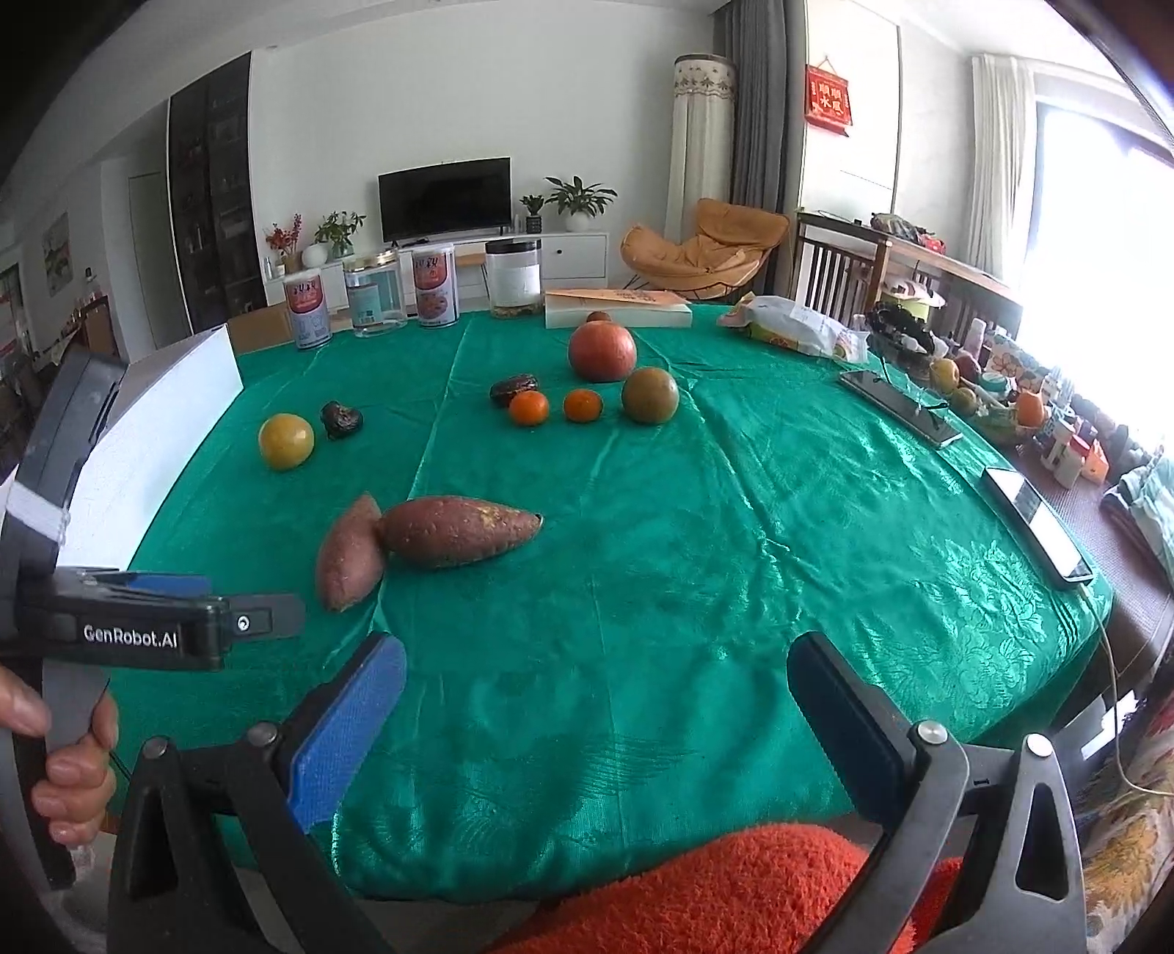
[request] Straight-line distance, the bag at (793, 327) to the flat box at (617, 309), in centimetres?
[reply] around 23.9 centimetres
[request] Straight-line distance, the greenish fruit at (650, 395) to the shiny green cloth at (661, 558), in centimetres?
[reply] around 15.8 centimetres
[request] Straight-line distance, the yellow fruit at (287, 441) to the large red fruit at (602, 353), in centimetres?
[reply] around 29.4 centimetres
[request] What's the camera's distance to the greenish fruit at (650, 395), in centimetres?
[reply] around 36.0 centimetres
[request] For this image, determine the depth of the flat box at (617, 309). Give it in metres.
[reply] around 0.571 metres
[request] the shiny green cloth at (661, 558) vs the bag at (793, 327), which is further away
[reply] the bag
